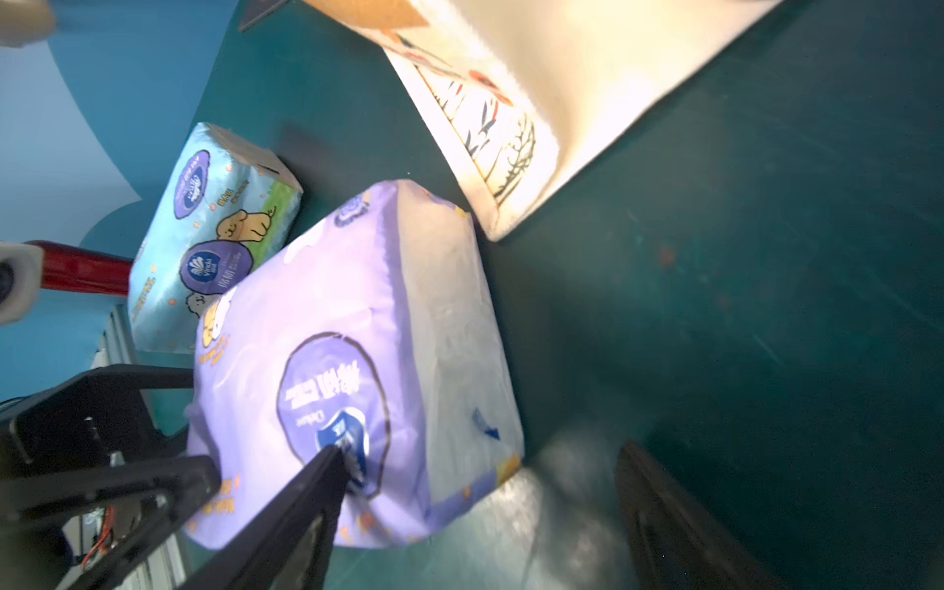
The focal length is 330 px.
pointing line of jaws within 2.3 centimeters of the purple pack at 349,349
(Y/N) N.
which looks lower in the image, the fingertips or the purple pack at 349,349 The fingertips.
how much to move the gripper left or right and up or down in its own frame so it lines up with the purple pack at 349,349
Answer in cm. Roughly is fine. 4 centimeters to the left, 3 centimeters up.
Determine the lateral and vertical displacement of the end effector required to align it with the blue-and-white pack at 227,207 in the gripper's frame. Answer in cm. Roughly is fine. 15 centimeters to the left, 4 centimeters up.
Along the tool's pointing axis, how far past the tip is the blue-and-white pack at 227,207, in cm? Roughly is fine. 14 centimeters.
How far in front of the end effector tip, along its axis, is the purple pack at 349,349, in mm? 16 millimeters.
